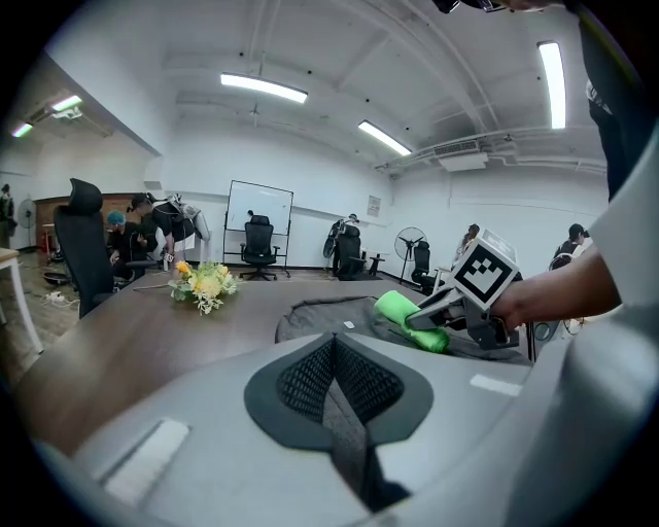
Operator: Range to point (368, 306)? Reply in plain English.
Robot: 1.3 ft or so.
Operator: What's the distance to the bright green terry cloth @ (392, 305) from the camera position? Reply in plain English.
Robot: Estimated at 0.9 ft.
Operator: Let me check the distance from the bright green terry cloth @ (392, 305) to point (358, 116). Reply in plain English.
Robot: 11.3 ft
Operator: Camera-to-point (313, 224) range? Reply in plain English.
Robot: Approximately 11.6 ft.
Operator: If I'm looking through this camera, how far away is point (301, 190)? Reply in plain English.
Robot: The camera is 10.5 ft from point (301, 190).
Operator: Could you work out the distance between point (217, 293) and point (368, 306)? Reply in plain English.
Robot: Estimated: 1.4 ft.
